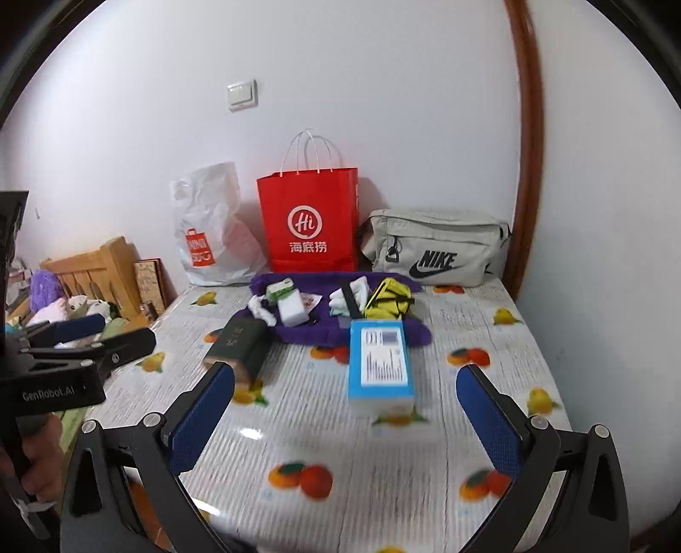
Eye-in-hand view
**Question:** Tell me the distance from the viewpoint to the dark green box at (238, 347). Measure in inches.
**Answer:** 15.6

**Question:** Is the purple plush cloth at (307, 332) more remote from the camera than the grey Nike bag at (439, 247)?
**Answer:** no

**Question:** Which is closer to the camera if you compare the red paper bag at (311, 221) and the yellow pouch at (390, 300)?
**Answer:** yellow pouch

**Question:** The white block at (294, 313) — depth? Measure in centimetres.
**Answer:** 51.4

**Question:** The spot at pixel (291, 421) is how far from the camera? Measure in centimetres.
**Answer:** 34.8

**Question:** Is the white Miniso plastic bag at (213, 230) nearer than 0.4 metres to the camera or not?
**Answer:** no

